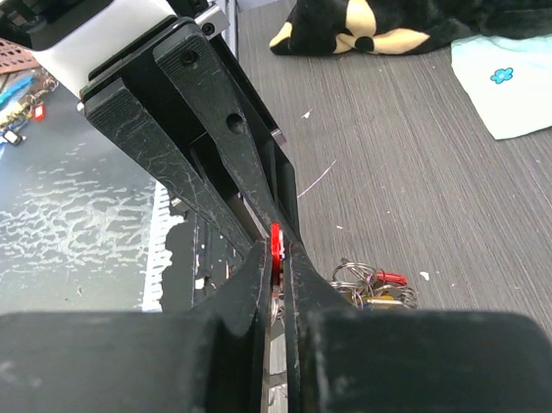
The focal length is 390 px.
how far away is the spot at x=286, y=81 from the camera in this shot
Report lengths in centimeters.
approximately 59.9 cm
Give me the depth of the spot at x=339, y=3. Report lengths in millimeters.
approximately 519 mm
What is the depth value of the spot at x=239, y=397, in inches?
approximately 2.5 in
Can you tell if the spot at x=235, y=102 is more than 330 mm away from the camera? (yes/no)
no
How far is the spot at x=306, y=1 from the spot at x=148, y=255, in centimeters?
approximately 41.5 cm
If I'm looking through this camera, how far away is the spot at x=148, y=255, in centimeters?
approximately 49.5 cm
